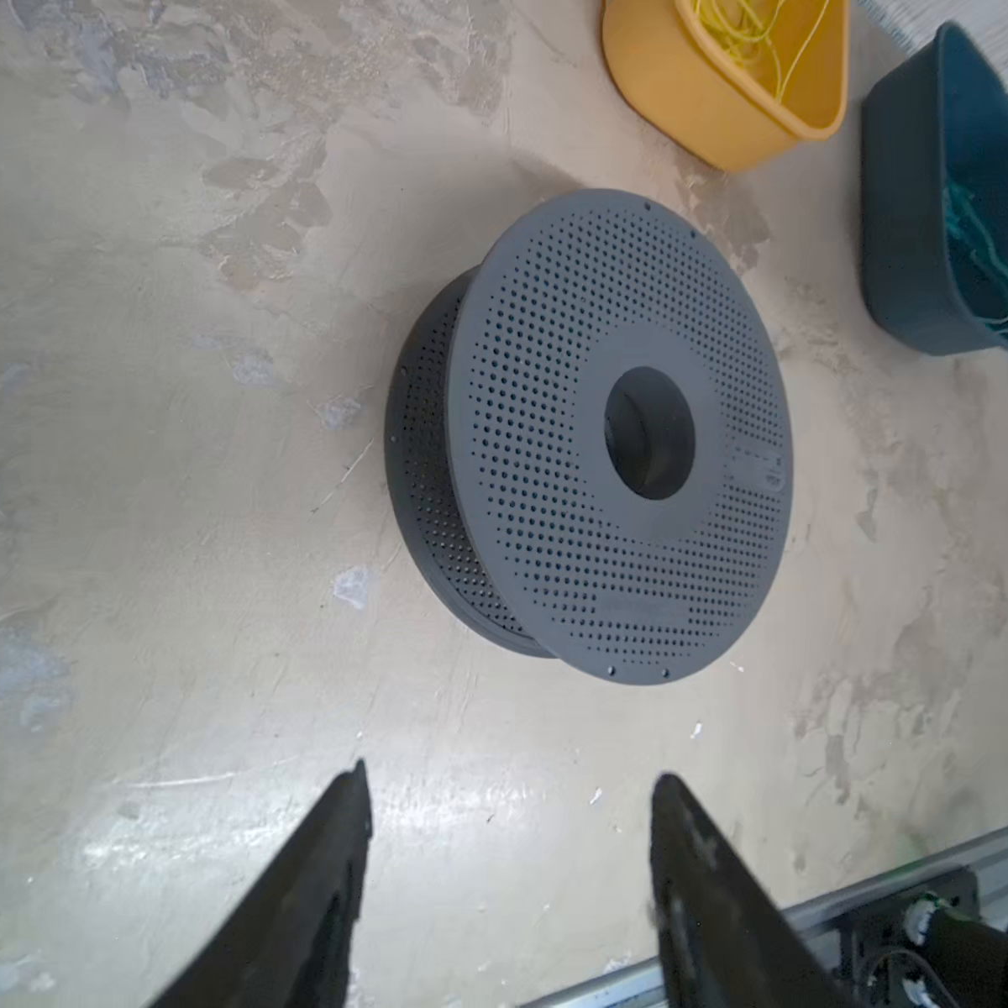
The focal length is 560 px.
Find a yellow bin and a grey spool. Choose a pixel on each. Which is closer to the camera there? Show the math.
Yellow bin: at (706, 99), depth ≈ 32.3 cm
Grey spool: at (589, 449), depth ≈ 22.7 cm
Comparison: 22.7 < 32.3
Closer to the camera: grey spool
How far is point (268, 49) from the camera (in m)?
0.24
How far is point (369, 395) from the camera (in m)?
0.25
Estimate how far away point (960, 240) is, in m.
0.54
